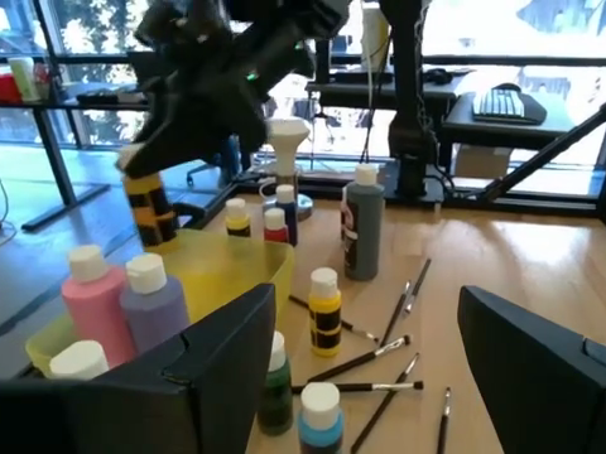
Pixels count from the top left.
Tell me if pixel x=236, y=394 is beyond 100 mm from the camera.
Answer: no
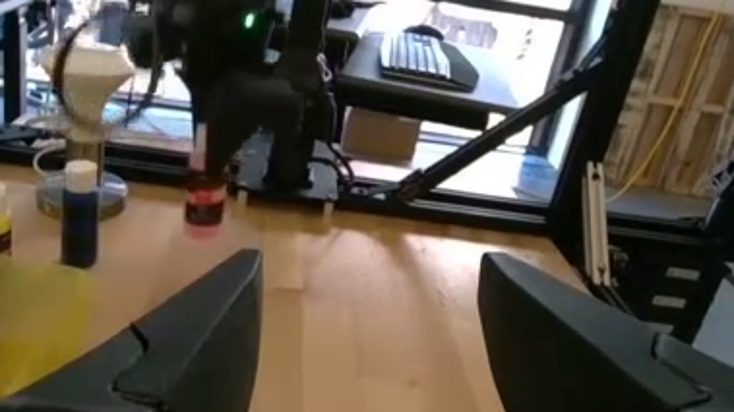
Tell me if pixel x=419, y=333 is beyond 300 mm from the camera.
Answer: yes
